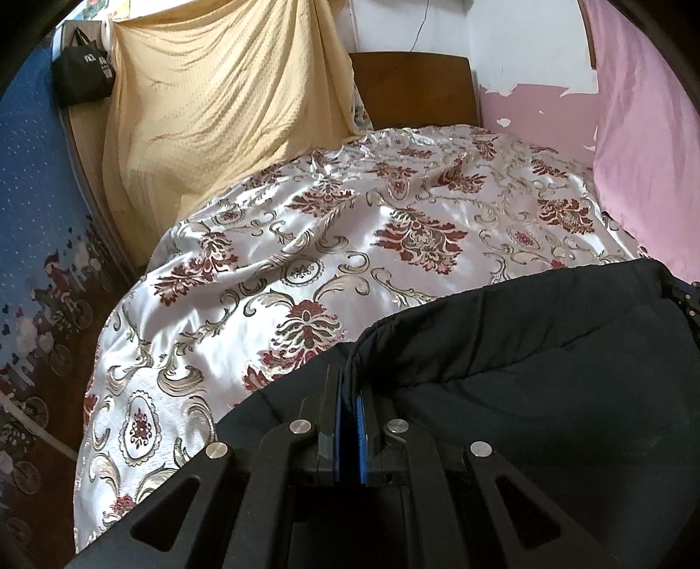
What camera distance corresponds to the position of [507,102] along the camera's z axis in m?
0.941

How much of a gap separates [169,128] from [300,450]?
115.0 cm

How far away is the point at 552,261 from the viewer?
1.109 ft

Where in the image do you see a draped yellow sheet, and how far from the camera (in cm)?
(218, 109), 74.4 cm

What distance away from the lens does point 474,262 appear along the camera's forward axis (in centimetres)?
36.0

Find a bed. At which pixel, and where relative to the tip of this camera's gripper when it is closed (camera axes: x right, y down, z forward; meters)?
[393, 244], offset (0.075, -0.129, 0.279)

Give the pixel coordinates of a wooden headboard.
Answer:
(416, 88)

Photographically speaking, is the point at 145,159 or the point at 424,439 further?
the point at 145,159

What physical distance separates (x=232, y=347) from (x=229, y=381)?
0.045m

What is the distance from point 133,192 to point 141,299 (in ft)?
2.619

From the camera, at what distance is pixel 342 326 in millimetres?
290

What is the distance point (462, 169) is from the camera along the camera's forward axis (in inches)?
24.44

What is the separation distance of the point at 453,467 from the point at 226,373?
258mm

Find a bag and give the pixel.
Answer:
[83, 74]

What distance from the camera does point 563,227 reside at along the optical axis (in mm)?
408

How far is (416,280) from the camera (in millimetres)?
350

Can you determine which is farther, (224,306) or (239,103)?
(239,103)

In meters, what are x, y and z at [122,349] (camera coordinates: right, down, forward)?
(-0.301, 0.059, 0.268)

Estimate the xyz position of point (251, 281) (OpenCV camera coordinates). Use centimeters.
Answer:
(-13.0, -3.3, 35.6)

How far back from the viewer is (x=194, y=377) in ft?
0.804

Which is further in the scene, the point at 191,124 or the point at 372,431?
the point at 191,124
